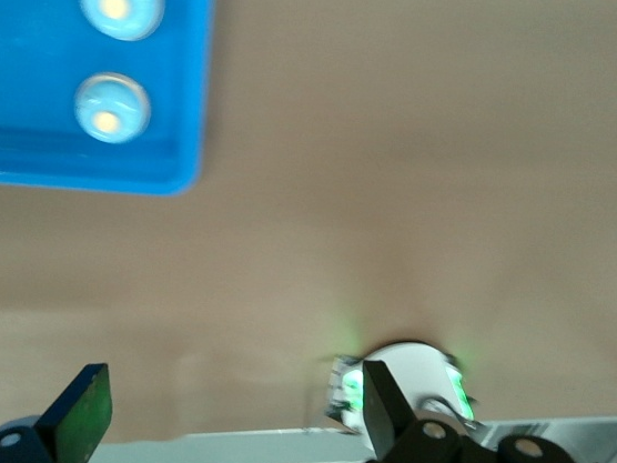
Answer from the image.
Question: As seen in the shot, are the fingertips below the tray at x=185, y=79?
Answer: yep

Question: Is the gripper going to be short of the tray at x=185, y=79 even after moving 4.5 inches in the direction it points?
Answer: yep

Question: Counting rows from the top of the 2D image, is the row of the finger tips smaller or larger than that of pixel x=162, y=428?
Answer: smaller

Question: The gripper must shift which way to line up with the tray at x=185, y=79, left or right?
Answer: left

